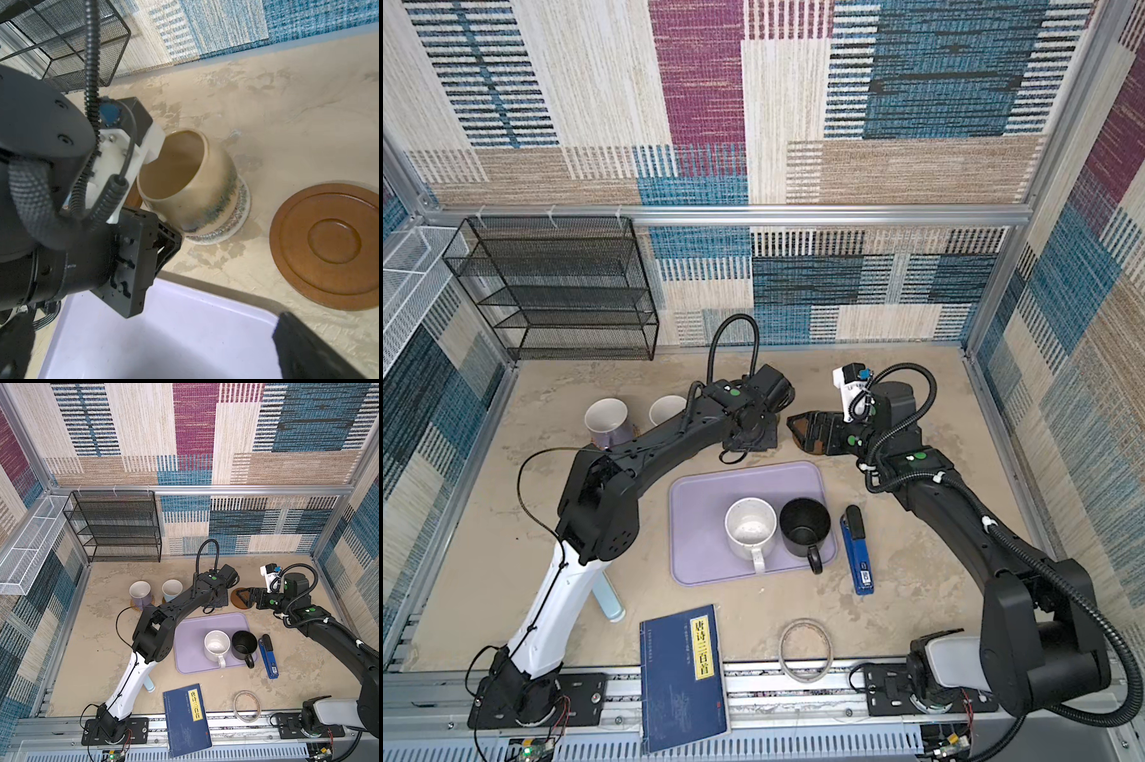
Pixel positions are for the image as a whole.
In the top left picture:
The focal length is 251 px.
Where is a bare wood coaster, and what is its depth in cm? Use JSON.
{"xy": [341, 245], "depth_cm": 22.9}
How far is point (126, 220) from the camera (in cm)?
17.6
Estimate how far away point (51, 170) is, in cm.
8.5
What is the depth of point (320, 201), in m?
0.252
